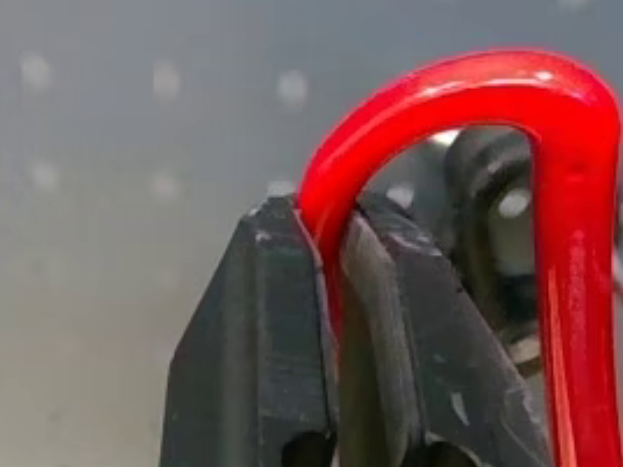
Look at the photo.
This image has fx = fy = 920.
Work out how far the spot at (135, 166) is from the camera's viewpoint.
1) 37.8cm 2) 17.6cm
2
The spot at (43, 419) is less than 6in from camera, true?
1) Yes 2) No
2
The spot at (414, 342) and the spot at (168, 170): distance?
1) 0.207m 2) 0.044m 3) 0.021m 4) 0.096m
4
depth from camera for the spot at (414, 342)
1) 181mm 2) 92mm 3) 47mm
2
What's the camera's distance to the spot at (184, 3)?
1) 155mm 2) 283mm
1
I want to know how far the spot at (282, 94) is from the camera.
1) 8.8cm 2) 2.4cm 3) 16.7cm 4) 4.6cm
3
